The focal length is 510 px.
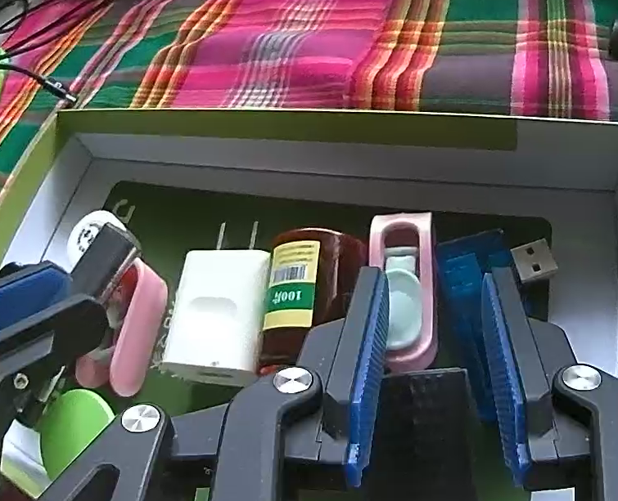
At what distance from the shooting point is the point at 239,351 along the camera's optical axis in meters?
0.14

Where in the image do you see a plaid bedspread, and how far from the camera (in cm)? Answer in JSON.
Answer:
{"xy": [352, 18], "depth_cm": 24.3}

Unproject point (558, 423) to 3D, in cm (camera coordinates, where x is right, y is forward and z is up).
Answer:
(3.8, 7.2, -3.0)

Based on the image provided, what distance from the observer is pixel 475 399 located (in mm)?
123

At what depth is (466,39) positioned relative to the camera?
0.686 feet

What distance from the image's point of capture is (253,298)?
0.493 ft

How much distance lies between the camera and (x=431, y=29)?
0.22 meters

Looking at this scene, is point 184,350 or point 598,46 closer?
point 184,350

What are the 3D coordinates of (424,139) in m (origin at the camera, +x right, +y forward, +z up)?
(0.036, 0.152, 0.035)

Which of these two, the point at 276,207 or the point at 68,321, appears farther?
the point at 276,207

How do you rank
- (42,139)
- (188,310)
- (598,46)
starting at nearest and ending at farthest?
(188,310)
(598,46)
(42,139)

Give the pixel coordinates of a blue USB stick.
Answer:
(475, 271)

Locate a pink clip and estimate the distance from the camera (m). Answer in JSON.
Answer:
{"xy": [409, 288], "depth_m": 0.134}

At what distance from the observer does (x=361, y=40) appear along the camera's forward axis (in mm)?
224

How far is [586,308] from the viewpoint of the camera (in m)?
0.13

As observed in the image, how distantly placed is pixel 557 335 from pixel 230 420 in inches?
2.41

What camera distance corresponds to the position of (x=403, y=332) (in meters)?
0.13

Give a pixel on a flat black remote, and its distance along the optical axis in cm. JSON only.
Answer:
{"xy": [426, 492], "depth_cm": 10.7}

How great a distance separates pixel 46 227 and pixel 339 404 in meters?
0.19

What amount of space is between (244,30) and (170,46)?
0.05 meters

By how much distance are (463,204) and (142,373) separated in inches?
5.01
